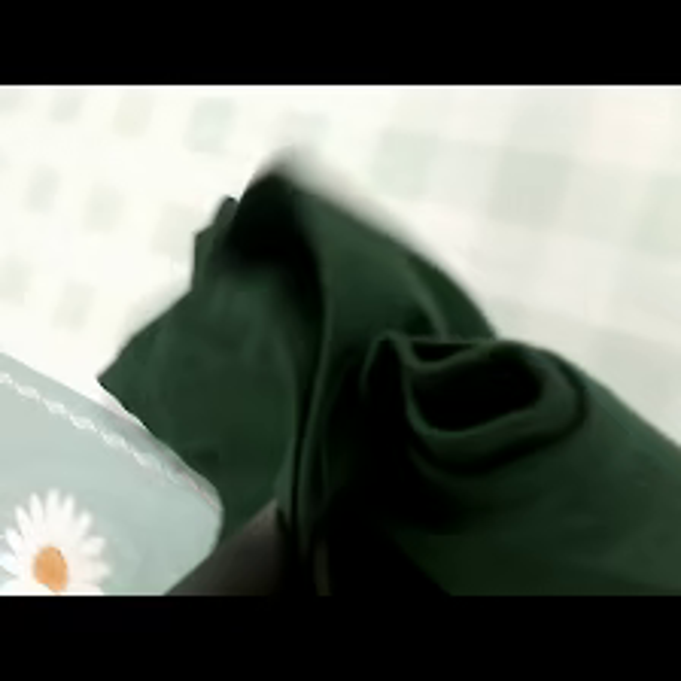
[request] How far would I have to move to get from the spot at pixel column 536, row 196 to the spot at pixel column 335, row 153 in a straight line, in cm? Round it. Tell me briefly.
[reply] Looks like 13cm.
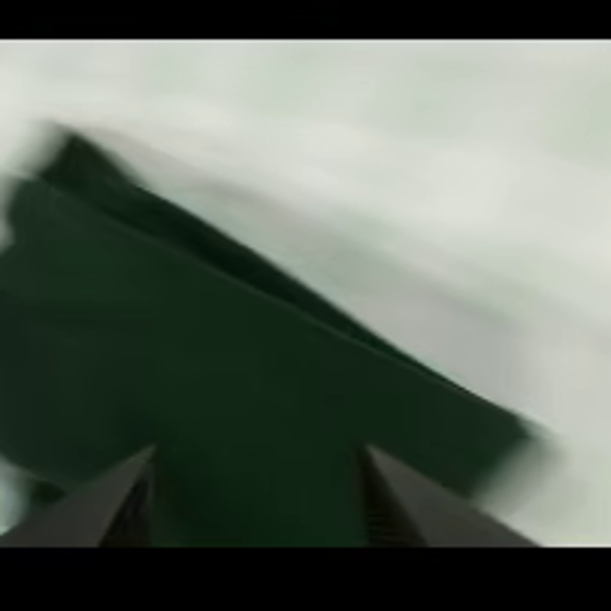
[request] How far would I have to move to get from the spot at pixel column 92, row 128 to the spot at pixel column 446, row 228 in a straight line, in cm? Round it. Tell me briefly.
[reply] Looks like 21cm.
